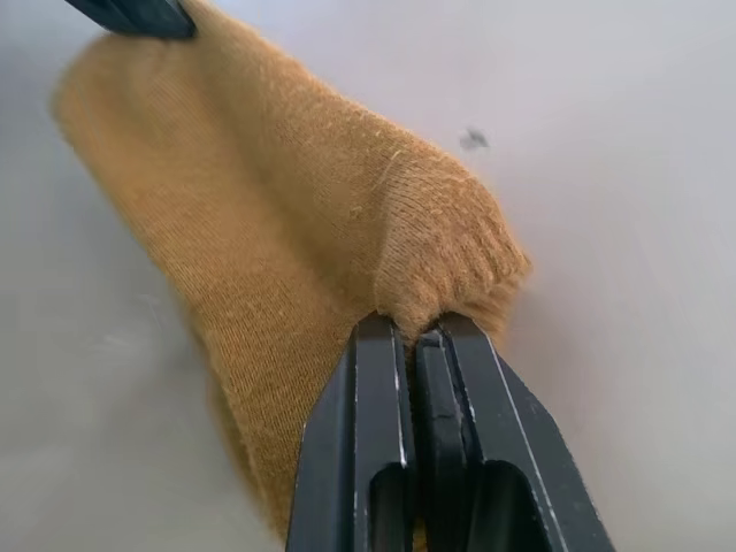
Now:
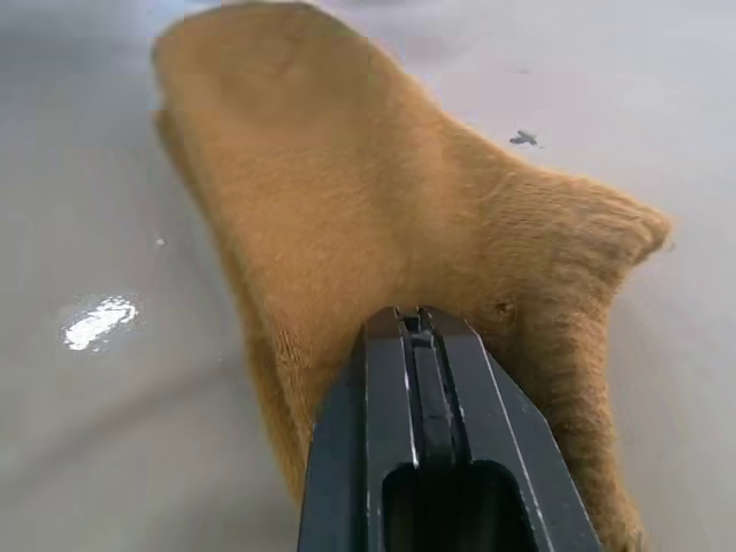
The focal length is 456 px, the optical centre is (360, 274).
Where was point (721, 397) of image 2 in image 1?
[652, 361]
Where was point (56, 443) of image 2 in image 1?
[66, 475]
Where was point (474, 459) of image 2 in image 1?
on the gripper
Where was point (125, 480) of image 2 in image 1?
[132, 501]
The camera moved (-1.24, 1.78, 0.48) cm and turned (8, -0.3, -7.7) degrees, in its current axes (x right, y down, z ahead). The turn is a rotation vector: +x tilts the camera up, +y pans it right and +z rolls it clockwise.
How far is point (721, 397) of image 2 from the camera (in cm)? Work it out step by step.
Same point in image 1: (652, 361)
Lens distortion: small
With the camera's turn undone = (652, 361) rotated by (-8, 0.3, 7.7) degrees = (649, 471)
Parallax in y = 471 - 397 = 74 px
Pixels from centre = 471 - 274 = 197 px
Depth = (focal length × move down - pixels from centre × move ahead) / parallax = (456 × 1.78 - 197 × 0.48) / 74 = (811.68 - 94.56) / 74 = 717.12 / 74 = 9.7 cm
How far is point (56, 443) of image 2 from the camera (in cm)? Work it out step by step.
Same point in image 1: (66, 475)
Lens distortion: small
With the camera's turn undone = (66, 475) rotated by (-8, 0.3, 7.7) degrees = (19, 510)
Parallax in y = 510 - 443 = 67 px
Pixels from centre = 510 - 274 = 236 px
Depth = (focal length × move down - pixels from centre × move ahead) / parallax = (456 × 1.78 - 236 × 0.48) / 67 = (811.68 - 113.28) / 67 = 698.4 / 67 = 10.4 cm
